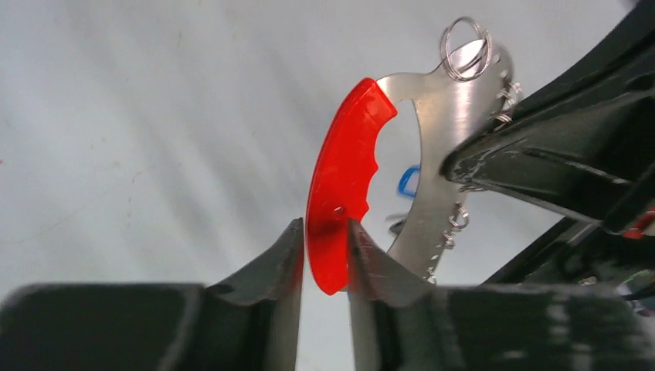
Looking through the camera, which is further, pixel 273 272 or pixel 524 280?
pixel 524 280

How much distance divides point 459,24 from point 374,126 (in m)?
0.40

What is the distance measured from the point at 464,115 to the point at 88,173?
354 millimetres

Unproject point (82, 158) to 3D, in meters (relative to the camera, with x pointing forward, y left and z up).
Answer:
(0.332, 0.250, 0.028)

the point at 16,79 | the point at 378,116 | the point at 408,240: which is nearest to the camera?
the point at 378,116

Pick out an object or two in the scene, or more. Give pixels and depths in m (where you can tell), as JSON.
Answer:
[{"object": "red plastic crescent", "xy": [339, 193], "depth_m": 0.141}, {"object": "loose split ring", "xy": [466, 49]}]

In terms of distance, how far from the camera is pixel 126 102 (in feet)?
1.14

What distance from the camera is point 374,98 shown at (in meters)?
0.13

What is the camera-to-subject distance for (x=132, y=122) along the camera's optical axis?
1.138 feet

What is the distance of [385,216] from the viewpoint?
15.36 inches

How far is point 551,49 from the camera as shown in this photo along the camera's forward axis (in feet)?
1.56

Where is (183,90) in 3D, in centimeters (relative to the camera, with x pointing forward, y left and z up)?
(36.2, 16.0, 10.4)

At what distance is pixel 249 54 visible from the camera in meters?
0.38

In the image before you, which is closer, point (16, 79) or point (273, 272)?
point (273, 272)

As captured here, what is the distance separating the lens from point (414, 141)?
1.347 feet

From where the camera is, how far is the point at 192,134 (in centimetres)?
35.8

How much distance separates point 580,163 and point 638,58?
0.157ft

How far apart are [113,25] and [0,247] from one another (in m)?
0.25
